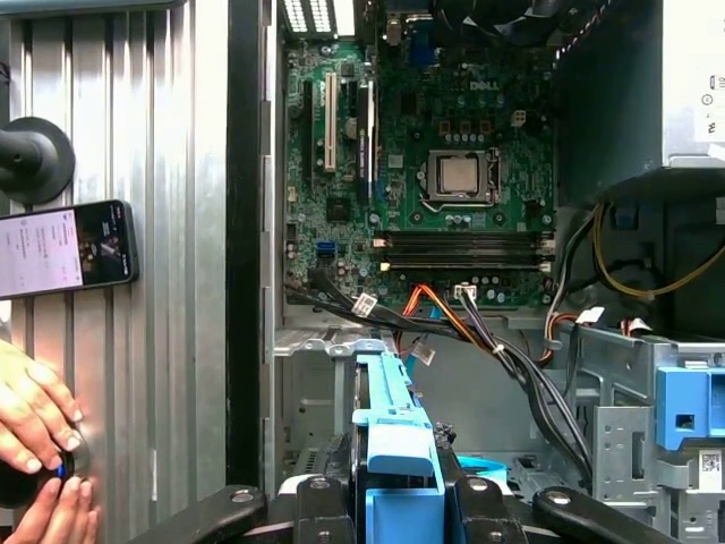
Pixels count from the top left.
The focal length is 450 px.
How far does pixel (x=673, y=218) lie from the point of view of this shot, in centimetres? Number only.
39.8
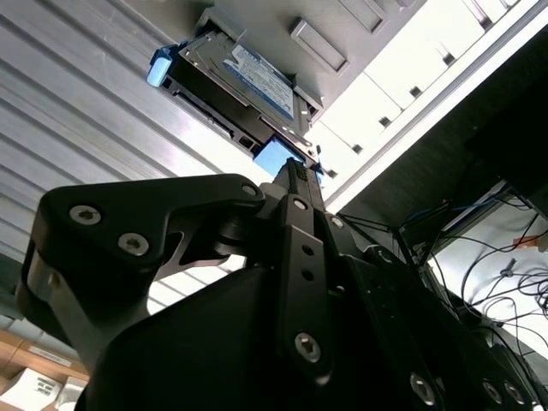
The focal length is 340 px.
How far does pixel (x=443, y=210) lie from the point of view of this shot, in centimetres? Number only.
124.2
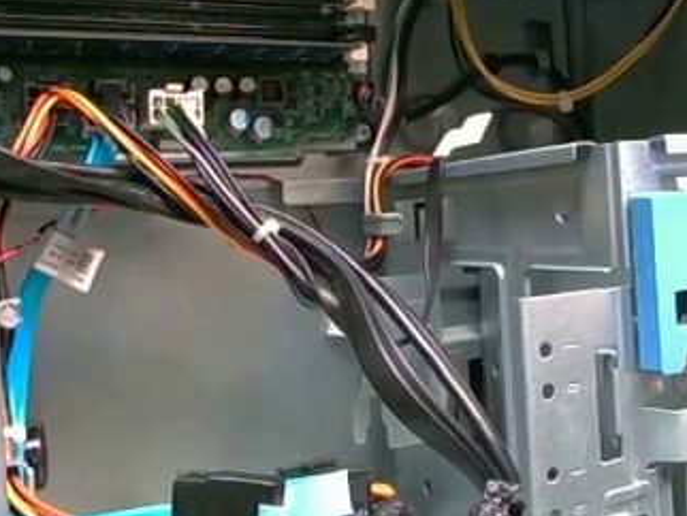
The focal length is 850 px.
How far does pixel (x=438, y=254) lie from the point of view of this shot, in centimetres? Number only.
28.3
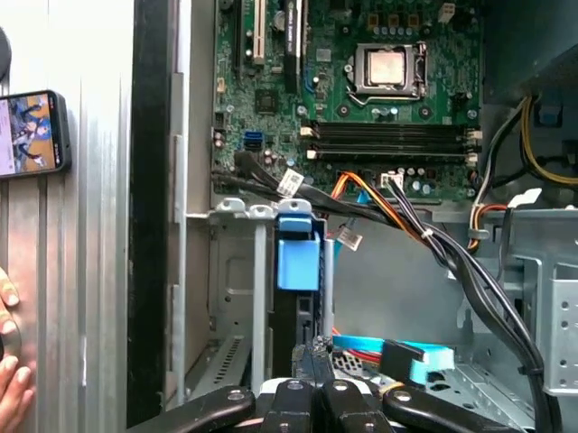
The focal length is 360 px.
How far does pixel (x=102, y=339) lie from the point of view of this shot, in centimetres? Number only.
35.4
